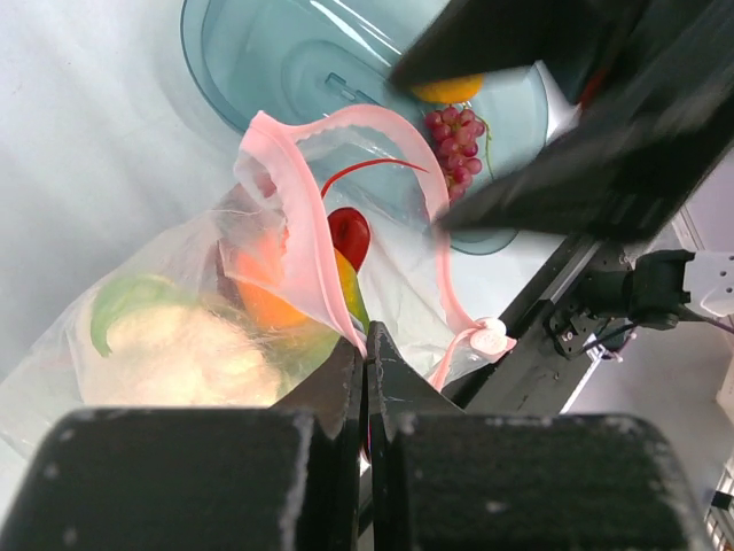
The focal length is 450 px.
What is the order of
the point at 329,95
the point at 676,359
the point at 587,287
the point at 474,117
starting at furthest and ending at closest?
the point at 676,359, the point at 587,287, the point at 474,117, the point at 329,95

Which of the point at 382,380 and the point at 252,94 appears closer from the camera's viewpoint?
the point at 382,380

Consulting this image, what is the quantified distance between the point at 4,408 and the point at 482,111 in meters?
0.528

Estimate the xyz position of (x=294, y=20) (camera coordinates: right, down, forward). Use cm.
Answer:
(-7.6, -25.6, 43.9)

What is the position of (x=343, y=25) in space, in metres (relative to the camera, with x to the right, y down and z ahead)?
(-0.029, -0.263, 0.463)

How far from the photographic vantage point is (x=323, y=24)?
45.3cm

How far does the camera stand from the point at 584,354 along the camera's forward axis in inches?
24.25

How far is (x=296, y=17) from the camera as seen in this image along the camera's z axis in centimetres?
44.0

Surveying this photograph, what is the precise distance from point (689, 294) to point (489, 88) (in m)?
0.322

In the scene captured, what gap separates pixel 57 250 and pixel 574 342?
1.902ft

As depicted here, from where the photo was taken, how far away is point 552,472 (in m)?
0.032

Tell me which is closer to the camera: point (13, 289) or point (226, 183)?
point (13, 289)

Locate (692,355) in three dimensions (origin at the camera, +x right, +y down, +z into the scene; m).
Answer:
(0.553, 0.131, 0.763)

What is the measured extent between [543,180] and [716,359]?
2.860ft

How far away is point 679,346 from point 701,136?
74.0cm

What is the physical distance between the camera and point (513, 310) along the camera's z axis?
56.6 centimetres

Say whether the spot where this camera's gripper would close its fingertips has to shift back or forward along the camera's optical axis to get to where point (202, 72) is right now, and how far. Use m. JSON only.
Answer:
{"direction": "forward", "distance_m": 0.172}

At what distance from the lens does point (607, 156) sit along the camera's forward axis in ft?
0.518

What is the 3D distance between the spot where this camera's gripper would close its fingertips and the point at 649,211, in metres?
0.120

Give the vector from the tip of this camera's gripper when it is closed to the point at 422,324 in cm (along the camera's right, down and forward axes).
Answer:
(5.7, 3.1, 33.3)

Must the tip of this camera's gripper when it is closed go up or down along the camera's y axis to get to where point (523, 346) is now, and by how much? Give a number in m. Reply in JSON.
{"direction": "down", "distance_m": 0.066}

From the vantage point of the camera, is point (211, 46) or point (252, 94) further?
point (252, 94)

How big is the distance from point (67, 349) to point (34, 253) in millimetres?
75

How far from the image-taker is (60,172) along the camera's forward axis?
1.108 feet

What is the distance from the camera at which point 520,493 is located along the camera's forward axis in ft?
0.102

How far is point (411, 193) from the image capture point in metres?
0.479

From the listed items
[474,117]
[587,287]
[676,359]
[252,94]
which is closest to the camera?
[252,94]
